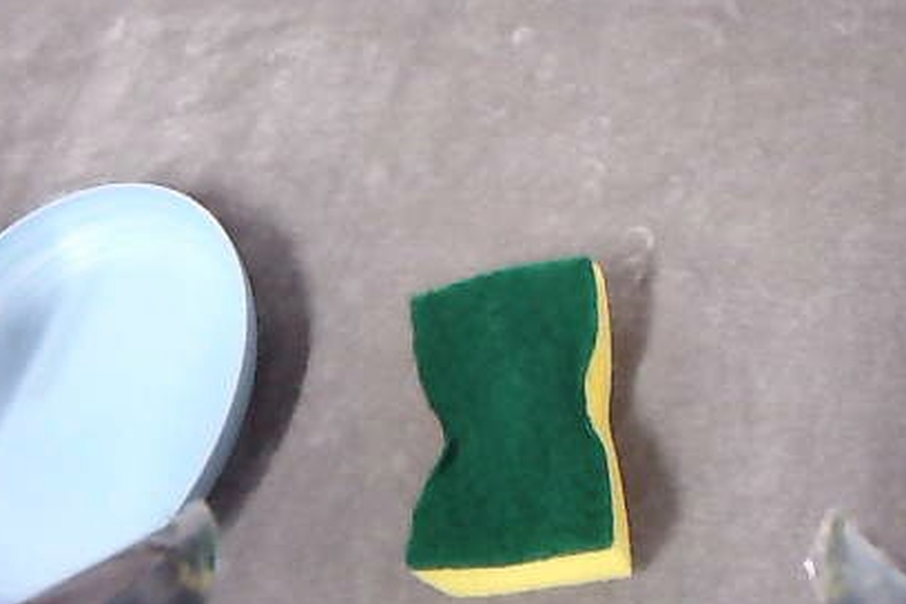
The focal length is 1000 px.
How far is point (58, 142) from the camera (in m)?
0.526
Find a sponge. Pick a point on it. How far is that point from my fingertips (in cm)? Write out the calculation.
Where the fingertips would meet: at (521, 539), depth ≈ 13.4 cm
Sponge: at (519, 421), depth ≈ 30.9 cm
Forward = object depth − fingertip depth = 30.9 − 13.4 = 17.5 cm
Right of the fingertips ≈ -0.1 cm
Down from the fingertips ≈ -0.3 cm
Total distance = √(forward² + right² + down²) = √(17.5² + (-0.1)² + (-0.3)²) = 17.5 cm
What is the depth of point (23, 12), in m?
0.596
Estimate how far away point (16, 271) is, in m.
0.461
